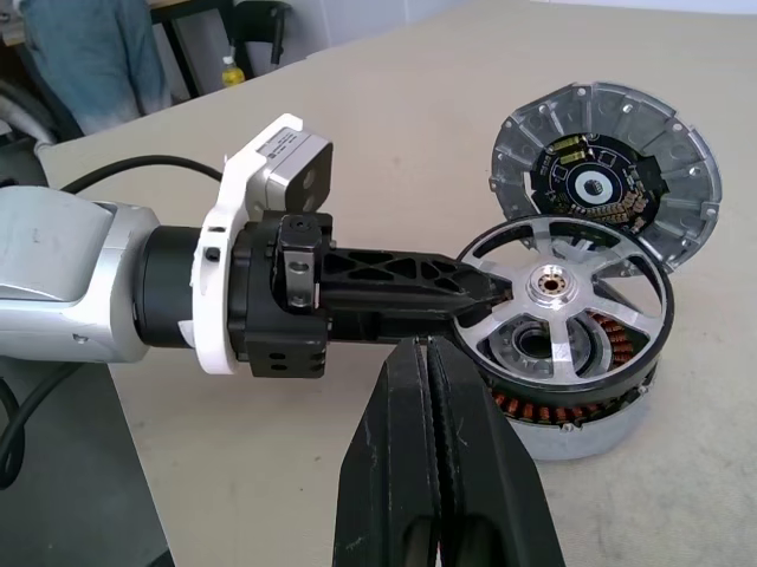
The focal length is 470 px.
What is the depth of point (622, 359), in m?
0.172
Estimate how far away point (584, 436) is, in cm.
17.2
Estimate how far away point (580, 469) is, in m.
0.178
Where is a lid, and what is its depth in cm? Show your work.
Pixel: (600, 152)
Opposite edges: (500, 131), (719, 202)
Size in pixels = √((719 - 500)² + (202 - 131)²) = 230 px
Real size ≈ 8.6 cm
Distance = focal length · real size / size in pixels = 470 · 8.6 / 230 = 17.6 cm
